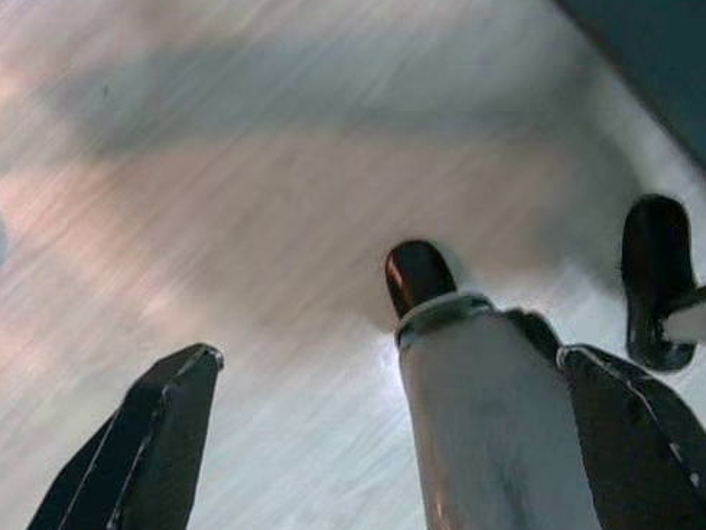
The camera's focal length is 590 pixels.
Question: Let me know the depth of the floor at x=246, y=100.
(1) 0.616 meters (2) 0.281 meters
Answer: (1)

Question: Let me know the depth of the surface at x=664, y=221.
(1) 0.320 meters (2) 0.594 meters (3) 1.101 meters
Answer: (2)

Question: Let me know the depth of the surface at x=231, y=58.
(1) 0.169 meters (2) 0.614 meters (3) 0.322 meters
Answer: (2)

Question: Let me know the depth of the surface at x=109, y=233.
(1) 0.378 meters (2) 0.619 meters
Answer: (2)

